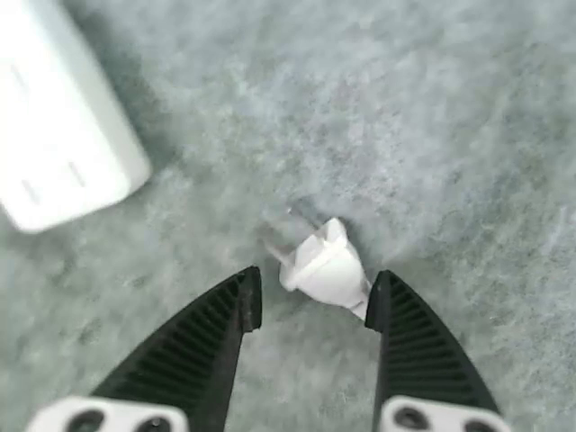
The camera is separated from the plug at <322, 265> by 4.6 inches.
Measured in 3D, the distance from the plug at <322, 265> to the point at <477, 30> is 3.0 inches.
Of the two, the point at <477, 30> and the point at <487, 405>, the one nearest the camera is the point at <487, 405>.
From the viewpoint of this photo, the point at <336, 76> is 4.3 inches away.
Measured in 3D, the distance from the white outlet block at <63, 135> to the point at <217, 101> is 1.5 inches.
The point at <381, 111> is more remote from the camera than the point at <66, 416> by 1.8 inches.
